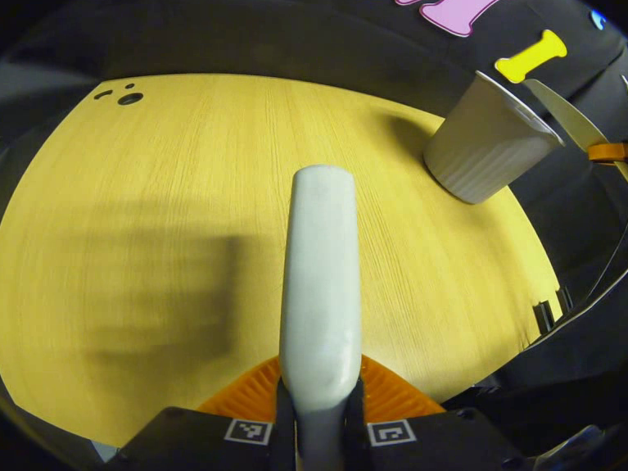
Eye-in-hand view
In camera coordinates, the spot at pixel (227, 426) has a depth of 6.2 centimetres.
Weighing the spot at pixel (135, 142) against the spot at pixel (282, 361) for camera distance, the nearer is the spot at pixel (282, 361).
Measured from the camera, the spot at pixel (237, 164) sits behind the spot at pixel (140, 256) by 9.5 centimetres.
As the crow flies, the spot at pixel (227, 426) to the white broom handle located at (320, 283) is 8.0 centimetres.
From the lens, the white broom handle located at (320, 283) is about 11.8 centimetres away.
